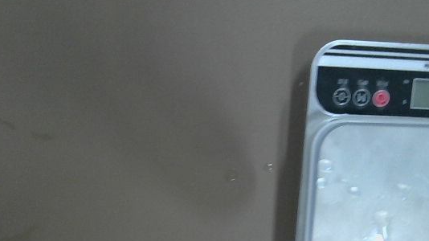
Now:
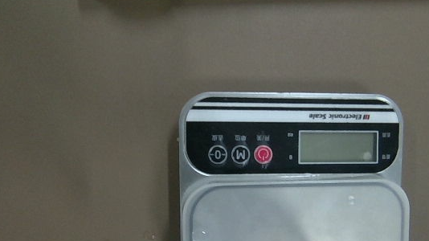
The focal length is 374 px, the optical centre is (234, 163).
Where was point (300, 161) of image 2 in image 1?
[411, 106]
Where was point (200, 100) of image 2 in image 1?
[331, 47]
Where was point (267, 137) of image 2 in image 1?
[385, 83]
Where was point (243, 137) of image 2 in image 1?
[365, 82]
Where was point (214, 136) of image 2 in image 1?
[340, 80]
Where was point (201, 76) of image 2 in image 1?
[325, 27]
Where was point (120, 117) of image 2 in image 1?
[252, 61]
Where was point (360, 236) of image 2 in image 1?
out of view
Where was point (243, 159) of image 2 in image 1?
[363, 101]
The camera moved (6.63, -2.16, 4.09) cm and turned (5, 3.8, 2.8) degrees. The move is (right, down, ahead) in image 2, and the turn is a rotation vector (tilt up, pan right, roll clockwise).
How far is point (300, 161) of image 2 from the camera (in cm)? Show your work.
In image 1: (411, 106)
Lens distortion: small
Corrected for the turn = (411, 106) rotated by (-5, -3.8, -2.8) degrees = (378, 133)
Disparity in x = 378 - 300 = 78 px
Pixels from centre = 378 - 234 = 144 px
Depth = (focal length * move right - pixels from centre * move ahead) / disparity = (374 * 6.63 - 144 * 4.09) / 78 = (2479.62 - 588.96) / 78 = 1890.66 / 78 = 24.2 cm
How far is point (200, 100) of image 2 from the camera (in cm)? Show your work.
In image 1: (331, 47)
Lens distortion: small
Corrected for the turn = (331, 47) rotated by (-5, -3.8, -2.8) degrees = (298, 79)
Disparity in x = 298 - 200 = 98 px
Pixels from centre = 298 - 234 = 64 px
Depth = (focal length * move right - pixels from centre * move ahead) / disparity = (374 * 6.63 - 64 * 4.09) / 98 = (2479.62 - 261.76) / 98 = 2217.86 / 98 = 22.6 cm
